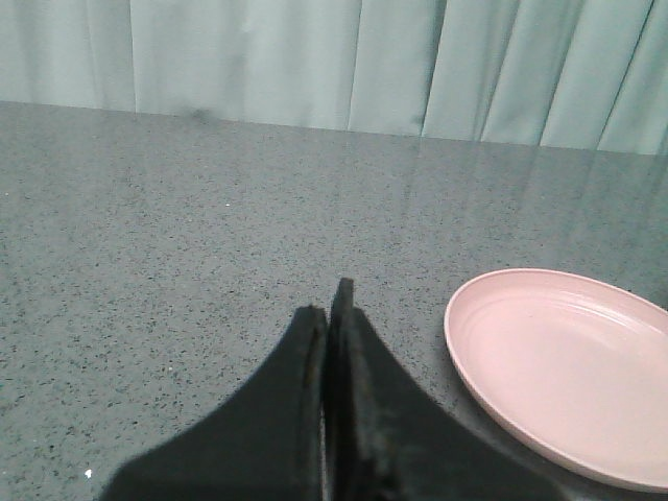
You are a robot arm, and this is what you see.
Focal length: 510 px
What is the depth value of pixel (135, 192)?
About 55.2 centimeters from the camera.
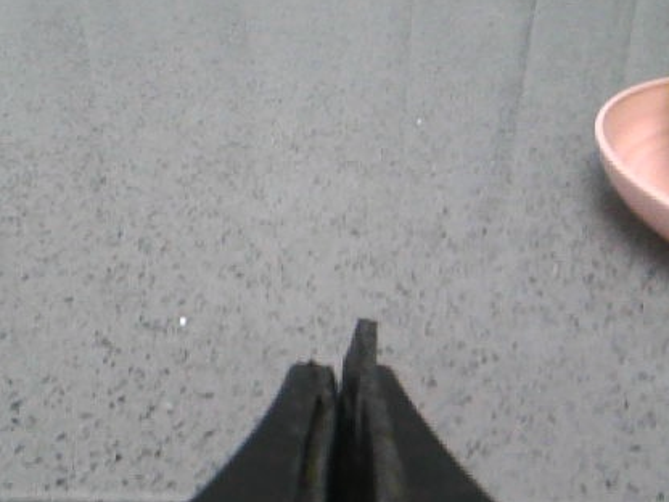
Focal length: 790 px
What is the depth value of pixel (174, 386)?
About 22.0 centimeters from the camera.
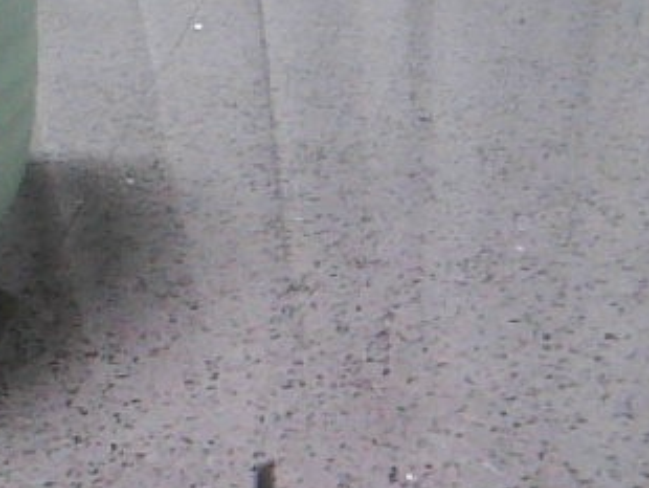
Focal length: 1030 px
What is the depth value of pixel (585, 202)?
About 33.4 centimeters from the camera.
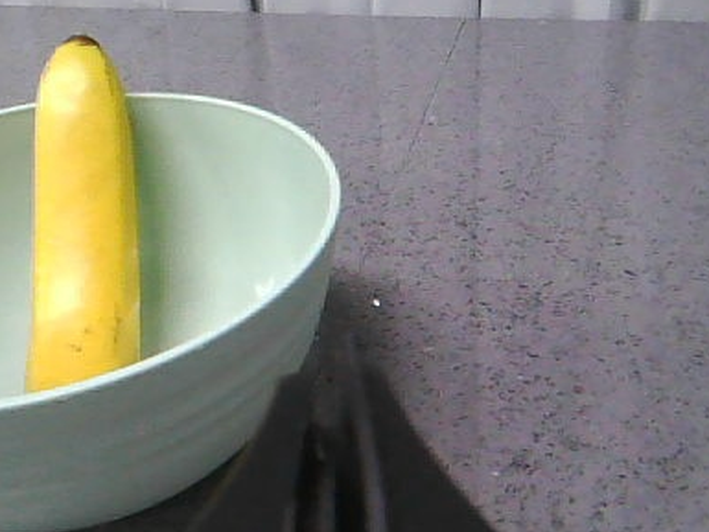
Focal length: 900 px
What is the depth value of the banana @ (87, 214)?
About 34.1 centimeters from the camera.
